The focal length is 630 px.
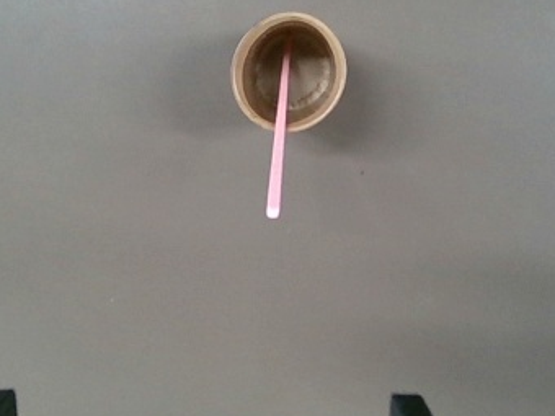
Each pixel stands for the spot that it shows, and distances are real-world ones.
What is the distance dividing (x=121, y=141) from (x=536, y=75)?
0.377m

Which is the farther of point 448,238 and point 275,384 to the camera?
point 275,384

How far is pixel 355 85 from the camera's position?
564 millimetres

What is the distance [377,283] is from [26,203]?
1.131 feet

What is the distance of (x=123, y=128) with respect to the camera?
0.583m

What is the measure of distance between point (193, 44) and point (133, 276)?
0.229 metres

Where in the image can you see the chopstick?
(279, 152)

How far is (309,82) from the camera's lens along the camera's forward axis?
560 millimetres

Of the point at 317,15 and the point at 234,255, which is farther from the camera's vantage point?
the point at 234,255

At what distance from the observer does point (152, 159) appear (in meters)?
0.587

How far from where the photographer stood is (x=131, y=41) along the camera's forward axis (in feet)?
1.856

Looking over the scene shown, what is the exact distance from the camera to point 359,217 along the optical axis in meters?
0.588

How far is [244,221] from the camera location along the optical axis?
59.5 centimetres

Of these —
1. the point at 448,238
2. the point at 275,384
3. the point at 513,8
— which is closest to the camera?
the point at 513,8

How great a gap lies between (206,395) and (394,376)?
7.28 inches

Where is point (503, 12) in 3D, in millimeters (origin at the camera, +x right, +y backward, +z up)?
(195, -544, 169)

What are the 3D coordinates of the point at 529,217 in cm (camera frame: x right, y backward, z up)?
(22.8, -58.0, -0.8)

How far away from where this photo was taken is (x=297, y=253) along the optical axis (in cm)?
59.9
